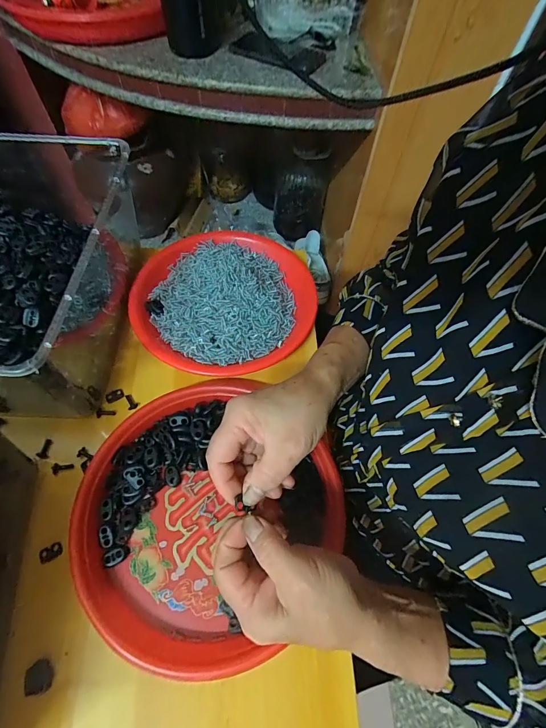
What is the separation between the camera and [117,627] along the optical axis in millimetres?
269

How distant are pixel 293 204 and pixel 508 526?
3.503 feet

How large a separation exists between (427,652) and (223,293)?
1.230 feet

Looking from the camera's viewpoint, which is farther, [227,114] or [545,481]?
[227,114]

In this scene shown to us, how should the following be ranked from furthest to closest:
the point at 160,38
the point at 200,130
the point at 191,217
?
1. the point at 191,217
2. the point at 200,130
3. the point at 160,38

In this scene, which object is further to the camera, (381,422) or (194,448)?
(194,448)

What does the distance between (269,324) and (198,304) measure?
0.302ft

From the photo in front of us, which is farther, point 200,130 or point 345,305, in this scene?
point 200,130

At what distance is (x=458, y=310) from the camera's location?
21.6 cm

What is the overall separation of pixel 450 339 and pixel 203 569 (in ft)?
0.92

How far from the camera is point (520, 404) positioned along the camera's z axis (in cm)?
18.6

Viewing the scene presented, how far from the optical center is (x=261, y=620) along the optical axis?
21.1cm

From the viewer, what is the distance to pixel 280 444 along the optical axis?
0.793 ft

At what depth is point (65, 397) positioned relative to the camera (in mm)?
348

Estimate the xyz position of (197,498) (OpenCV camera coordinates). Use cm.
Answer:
(-7.4, 13.2, 33.6)

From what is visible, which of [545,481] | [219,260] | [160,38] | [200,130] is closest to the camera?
[545,481]

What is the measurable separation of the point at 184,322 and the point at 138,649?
309mm

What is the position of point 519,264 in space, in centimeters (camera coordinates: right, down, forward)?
(13.3, -5.4, 18.6)

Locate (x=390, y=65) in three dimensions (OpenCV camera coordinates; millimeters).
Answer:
(206, -524, 603)

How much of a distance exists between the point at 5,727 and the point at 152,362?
31.2cm

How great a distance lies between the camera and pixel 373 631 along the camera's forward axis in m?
0.22

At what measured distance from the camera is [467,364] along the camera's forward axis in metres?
0.21

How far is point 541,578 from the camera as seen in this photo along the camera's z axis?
6.67 inches
